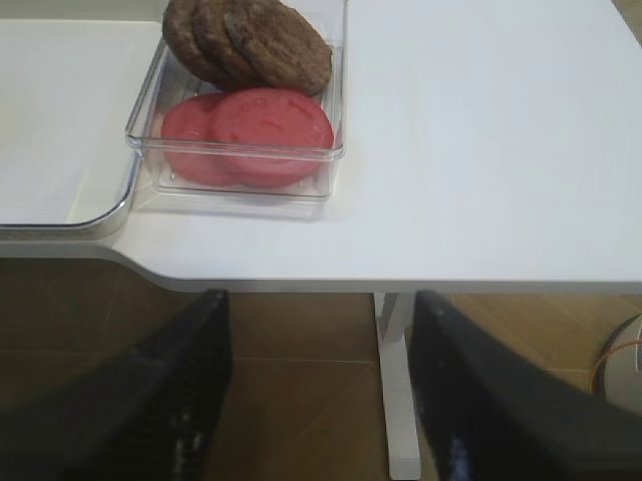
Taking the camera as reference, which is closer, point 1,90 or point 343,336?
point 1,90

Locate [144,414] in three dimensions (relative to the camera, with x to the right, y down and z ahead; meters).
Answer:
(-0.024, 0.026, 0.067)

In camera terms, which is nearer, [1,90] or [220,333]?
[220,333]

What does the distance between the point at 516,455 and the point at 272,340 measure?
1.08m

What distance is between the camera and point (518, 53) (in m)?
0.45

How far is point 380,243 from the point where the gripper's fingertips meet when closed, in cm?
20.0

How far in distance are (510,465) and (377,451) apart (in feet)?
3.32

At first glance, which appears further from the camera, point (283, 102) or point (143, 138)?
point (283, 102)

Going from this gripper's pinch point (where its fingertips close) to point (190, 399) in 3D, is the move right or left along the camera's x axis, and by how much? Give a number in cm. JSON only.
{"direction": "left", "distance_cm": 2.4}

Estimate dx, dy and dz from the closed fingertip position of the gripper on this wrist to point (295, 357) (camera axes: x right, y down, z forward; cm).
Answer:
(-6.3, 26.7, 96.3)

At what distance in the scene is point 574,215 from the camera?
341 millimetres

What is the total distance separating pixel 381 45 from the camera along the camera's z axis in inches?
17.56

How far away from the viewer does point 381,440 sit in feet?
3.26

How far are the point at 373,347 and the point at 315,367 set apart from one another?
13.9 centimetres

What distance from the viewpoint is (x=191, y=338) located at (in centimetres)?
9.1

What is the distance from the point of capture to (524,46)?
1.500 feet

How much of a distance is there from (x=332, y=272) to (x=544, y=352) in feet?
3.22

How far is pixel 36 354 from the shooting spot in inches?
42.18

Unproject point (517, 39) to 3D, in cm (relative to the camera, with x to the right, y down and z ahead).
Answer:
(18.1, -17.4, 46.3)

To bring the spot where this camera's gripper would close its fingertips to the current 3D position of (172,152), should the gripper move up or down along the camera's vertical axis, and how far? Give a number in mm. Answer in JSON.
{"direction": "up", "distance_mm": 70}

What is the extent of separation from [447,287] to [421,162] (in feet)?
0.33

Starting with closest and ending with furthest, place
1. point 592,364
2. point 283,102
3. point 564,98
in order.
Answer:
1. point 283,102
2. point 564,98
3. point 592,364

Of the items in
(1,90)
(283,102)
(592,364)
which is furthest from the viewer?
(592,364)

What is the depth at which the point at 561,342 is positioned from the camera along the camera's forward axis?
1128mm

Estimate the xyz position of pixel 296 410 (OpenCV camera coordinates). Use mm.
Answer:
(-57, 385, 1021)

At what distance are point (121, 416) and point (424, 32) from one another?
464mm

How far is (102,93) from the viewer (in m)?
0.39
